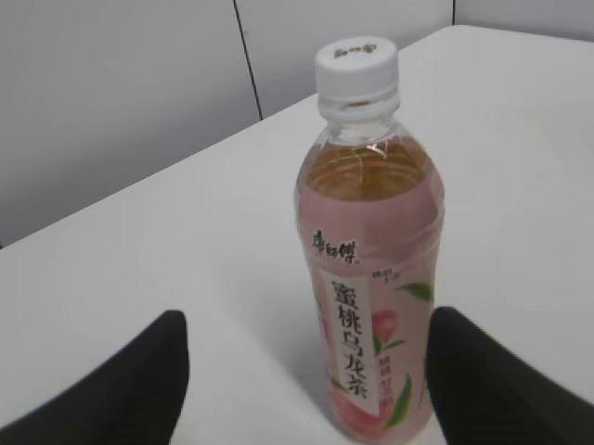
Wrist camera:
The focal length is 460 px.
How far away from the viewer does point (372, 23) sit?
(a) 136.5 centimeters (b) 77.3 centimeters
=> b
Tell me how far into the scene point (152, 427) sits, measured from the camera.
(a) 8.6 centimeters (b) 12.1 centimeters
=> a
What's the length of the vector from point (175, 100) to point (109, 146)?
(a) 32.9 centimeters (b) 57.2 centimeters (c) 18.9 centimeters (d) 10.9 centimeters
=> d
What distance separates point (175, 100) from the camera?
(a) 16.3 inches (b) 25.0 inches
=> b
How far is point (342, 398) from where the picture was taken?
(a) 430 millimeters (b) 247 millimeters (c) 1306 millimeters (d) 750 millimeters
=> b
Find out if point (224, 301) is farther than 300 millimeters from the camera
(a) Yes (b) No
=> a
